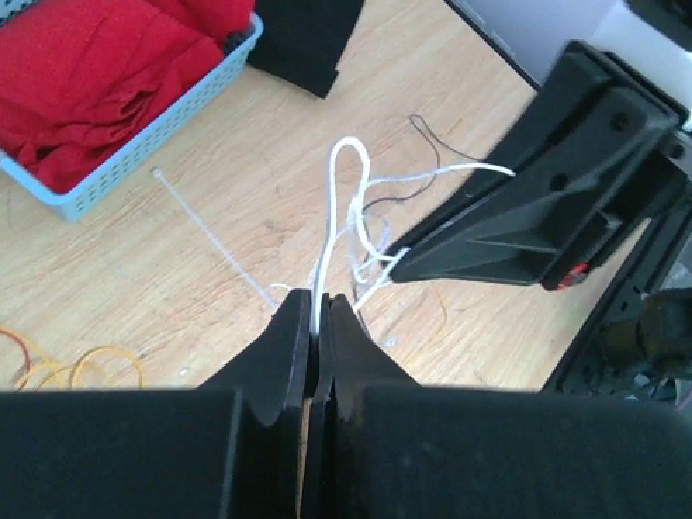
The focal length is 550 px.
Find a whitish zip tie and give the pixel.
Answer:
(208, 234)

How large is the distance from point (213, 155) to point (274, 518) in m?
0.578

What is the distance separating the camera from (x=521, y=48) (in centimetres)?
85.7

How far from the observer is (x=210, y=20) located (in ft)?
1.875

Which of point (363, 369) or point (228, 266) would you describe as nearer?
point (363, 369)

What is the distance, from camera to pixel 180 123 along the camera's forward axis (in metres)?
0.584

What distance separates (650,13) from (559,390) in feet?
1.684

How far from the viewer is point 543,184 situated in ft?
0.770

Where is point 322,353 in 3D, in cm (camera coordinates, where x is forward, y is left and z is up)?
(9.8, 0.4, -1.7)

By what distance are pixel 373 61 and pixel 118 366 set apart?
1.594 feet

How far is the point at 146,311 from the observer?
0.529 meters

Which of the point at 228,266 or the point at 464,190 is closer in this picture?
the point at 464,190

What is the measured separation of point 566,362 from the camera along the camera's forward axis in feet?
2.209

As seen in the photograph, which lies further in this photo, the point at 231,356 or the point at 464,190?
the point at 231,356

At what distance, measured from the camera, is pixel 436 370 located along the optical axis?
61.5cm

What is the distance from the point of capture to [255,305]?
0.568 m

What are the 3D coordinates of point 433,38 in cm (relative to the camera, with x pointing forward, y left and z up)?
(76.4, -12.2, 30.8)

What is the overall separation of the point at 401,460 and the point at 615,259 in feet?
2.627
